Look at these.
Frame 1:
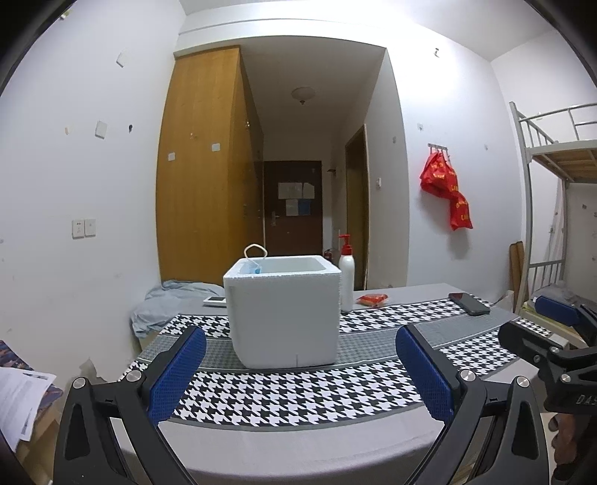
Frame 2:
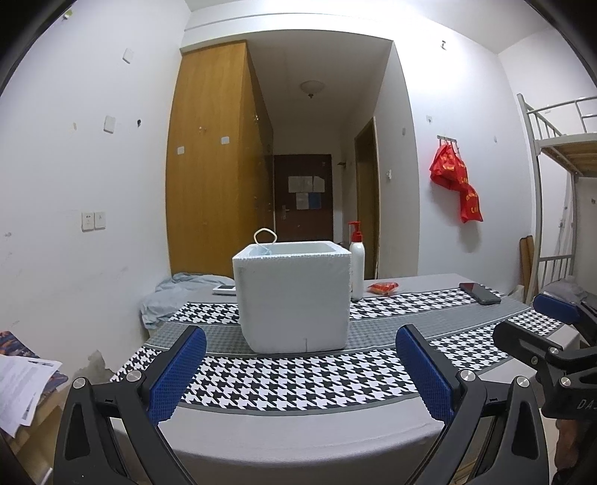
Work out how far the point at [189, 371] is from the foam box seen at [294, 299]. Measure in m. Just about 0.25 metres.
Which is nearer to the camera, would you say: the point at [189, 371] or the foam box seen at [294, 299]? The point at [189, 371] is in front.
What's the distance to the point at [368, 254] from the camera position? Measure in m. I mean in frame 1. Around 2.34 metres.
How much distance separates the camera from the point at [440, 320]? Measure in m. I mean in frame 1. Roughly 0.48 metres.
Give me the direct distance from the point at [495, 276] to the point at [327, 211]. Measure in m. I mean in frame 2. Around 2.99 metres, point to point.
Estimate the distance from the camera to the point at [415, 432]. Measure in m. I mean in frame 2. It's roughly 0.17 metres from the lens.
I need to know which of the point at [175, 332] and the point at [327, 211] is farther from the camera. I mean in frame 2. The point at [327, 211] is further away.
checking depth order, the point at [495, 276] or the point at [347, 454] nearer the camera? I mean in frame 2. Closer: the point at [347, 454]
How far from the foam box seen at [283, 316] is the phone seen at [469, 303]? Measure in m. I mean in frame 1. Around 0.56 metres, point to point.
